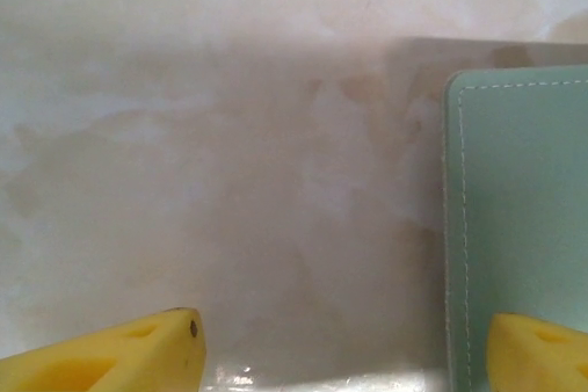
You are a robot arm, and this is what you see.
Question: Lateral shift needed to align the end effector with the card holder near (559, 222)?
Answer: right: 0.049 m

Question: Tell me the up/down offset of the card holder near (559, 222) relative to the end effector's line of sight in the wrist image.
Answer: up: 0.015 m

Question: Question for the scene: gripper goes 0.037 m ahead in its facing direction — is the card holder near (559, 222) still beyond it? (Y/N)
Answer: N

